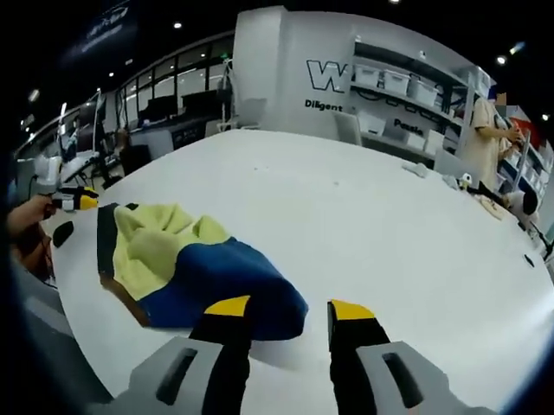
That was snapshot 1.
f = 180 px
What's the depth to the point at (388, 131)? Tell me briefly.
2.08 m from the camera.
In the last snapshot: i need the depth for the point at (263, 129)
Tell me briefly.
Around 2.14 m.
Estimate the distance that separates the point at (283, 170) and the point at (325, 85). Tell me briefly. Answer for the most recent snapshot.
Estimated: 2.29 m.
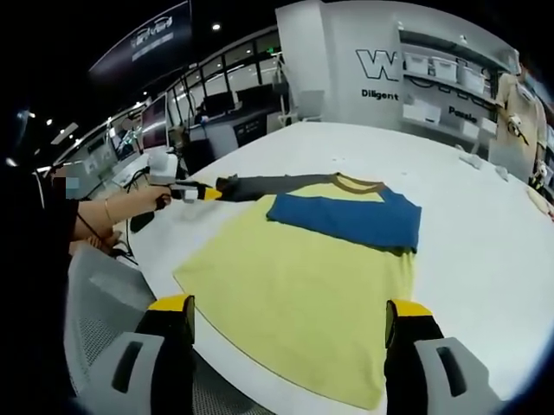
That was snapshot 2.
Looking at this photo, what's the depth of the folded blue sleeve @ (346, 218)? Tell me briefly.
About 0.33 m.
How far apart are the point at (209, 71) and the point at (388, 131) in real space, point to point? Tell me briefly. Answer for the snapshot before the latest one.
approx 3.42 m
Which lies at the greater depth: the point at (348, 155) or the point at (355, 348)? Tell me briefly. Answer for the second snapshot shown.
The point at (348, 155), by depth.
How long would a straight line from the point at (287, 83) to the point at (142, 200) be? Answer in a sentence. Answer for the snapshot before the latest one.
That's roughly 2.57 m.
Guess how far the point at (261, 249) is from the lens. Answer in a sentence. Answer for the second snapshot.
Its depth is about 0.31 m.
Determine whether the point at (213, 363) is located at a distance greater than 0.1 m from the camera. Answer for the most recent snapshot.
yep
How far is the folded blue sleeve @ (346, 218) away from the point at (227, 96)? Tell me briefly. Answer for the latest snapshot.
Somewhere around 3.06 m.
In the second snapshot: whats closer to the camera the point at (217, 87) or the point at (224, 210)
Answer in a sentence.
The point at (224, 210) is nearer the lens.
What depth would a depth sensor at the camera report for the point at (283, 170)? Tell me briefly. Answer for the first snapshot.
About 0.52 m.
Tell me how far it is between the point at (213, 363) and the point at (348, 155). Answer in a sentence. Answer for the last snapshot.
I'd say 0.65 m.
